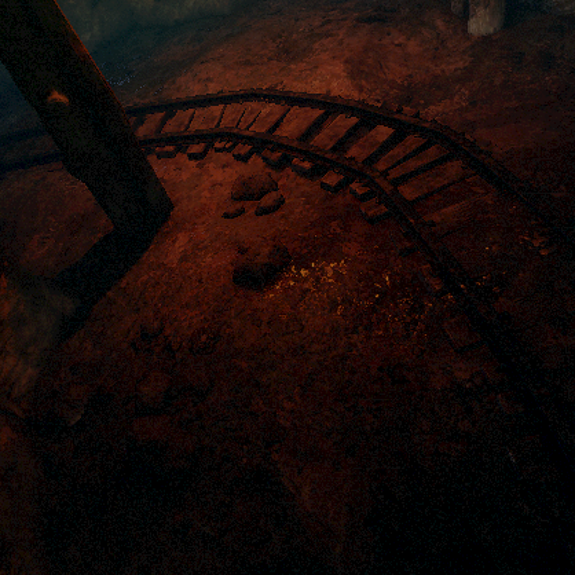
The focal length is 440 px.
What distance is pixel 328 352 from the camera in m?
2.87

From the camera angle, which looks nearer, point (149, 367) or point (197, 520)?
point (197, 520)

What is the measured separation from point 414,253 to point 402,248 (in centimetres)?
9

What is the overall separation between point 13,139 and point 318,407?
571cm

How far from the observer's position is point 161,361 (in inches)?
119

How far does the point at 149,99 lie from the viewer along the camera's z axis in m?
5.71

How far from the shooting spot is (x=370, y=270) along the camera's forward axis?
10.5 ft

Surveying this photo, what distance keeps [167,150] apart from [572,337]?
3.92 m

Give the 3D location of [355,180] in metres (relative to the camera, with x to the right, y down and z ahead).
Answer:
(0.56, -0.90, 3.64)

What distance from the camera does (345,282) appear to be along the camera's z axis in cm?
314

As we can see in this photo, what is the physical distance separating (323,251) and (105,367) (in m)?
1.84

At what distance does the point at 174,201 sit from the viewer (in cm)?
412

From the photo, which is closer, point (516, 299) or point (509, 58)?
point (516, 299)

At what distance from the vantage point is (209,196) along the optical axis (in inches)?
163

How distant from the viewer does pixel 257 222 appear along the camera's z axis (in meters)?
3.73

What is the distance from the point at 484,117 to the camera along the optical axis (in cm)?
396

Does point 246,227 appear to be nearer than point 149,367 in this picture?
No

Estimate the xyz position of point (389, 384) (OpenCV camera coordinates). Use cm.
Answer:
(59, 55, 274)

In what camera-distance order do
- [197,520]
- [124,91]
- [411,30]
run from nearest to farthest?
1. [197,520]
2. [411,30]
3. [124,91]

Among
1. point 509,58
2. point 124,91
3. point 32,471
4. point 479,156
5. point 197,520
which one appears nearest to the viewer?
point 197,520

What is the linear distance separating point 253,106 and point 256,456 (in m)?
3.64

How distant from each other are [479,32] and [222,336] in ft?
14.1

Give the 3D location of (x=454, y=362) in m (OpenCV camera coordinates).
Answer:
(0.94, 0.41, 2.68)
